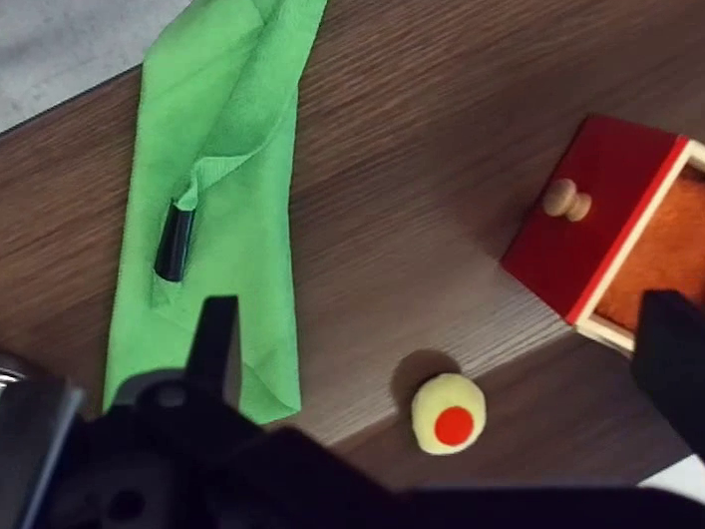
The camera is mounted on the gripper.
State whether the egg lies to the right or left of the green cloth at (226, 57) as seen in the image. right
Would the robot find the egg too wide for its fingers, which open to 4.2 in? no
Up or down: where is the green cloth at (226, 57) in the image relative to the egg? up
